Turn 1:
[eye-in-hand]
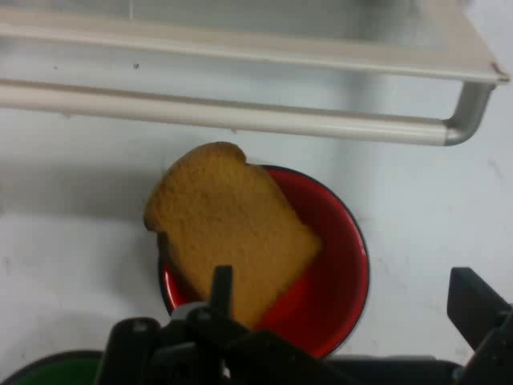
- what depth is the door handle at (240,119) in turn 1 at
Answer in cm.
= 34.3
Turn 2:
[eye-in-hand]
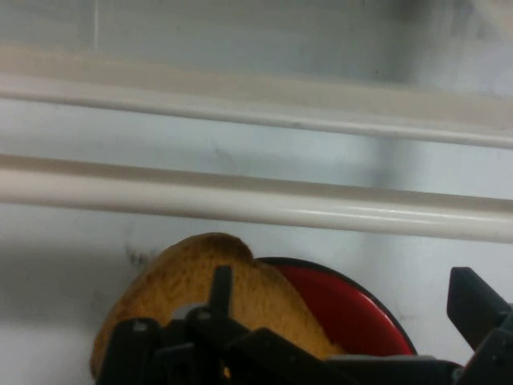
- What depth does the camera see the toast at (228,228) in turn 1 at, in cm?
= 36.2
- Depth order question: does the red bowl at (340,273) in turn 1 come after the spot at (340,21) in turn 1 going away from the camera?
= Nope.
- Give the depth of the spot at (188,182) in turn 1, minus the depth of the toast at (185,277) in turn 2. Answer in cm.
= 11.7
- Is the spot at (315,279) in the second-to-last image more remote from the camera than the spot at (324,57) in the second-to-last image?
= Yep.
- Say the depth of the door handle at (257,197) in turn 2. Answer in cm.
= 22.3
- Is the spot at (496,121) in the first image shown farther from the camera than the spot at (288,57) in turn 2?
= Yep.
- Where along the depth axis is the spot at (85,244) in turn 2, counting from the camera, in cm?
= 32.2
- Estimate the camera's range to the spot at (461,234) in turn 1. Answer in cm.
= 44.5
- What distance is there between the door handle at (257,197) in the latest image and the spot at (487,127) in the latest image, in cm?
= 10.6
